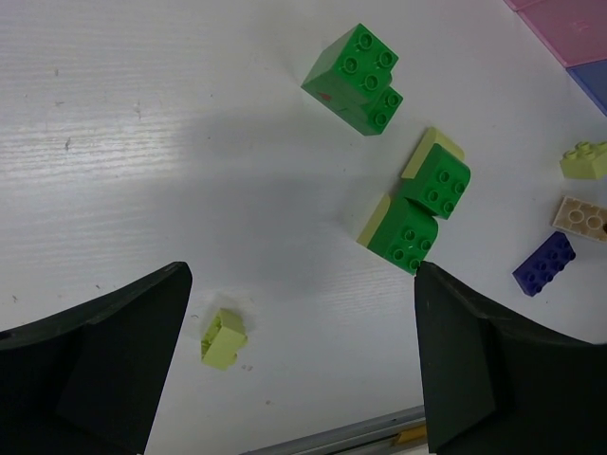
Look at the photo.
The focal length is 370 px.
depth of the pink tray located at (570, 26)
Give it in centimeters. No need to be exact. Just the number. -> 29
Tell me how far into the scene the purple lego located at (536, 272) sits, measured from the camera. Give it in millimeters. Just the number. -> 362
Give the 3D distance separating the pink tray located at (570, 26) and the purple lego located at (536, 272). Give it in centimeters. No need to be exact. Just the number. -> 22
